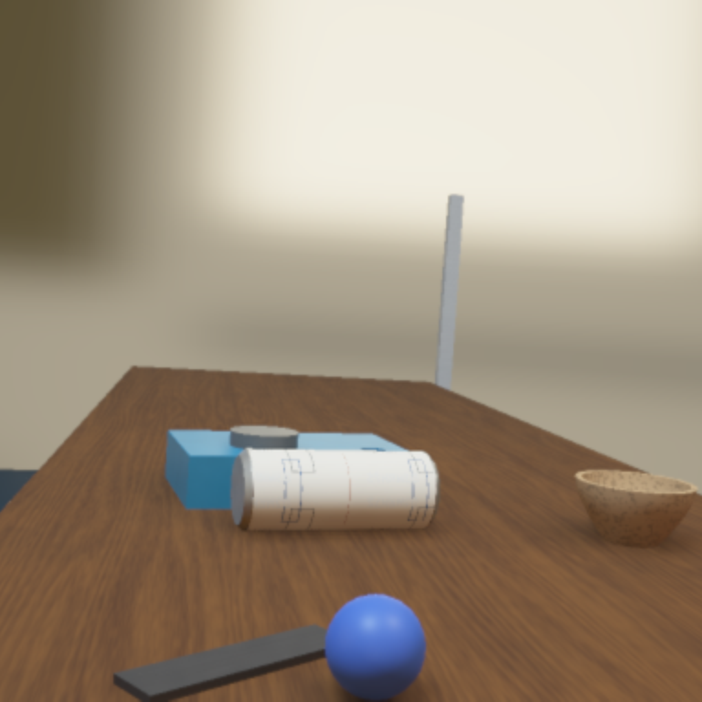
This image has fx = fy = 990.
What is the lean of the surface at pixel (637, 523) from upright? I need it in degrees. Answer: 31
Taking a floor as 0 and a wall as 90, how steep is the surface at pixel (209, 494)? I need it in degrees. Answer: 90
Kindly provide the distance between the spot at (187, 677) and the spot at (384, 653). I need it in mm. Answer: 80
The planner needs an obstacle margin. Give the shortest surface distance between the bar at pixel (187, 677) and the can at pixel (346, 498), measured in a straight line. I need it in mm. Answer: 173
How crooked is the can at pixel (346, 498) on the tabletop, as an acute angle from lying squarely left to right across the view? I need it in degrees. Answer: 18
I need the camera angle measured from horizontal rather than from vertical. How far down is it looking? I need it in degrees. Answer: 3
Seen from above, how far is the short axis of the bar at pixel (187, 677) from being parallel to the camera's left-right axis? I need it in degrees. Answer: 46
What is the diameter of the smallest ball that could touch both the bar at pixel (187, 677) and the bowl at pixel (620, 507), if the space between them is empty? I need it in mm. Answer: 273
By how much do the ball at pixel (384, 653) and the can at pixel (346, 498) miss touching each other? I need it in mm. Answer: 225
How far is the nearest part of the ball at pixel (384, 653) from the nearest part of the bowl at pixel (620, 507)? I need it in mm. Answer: 291
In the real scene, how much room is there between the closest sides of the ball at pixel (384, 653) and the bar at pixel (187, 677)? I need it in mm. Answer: 24
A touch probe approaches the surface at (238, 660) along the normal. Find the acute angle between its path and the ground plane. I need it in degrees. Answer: 89
